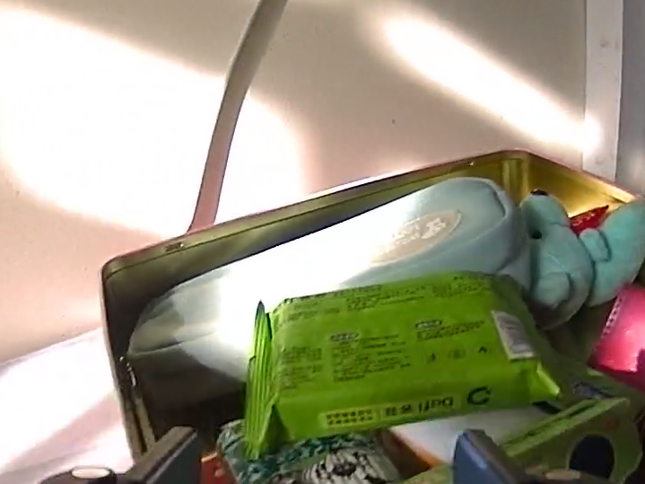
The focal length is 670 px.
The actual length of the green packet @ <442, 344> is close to one hundred nineteen millimetres.
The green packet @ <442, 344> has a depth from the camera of two hundred fifty-two millimetres.
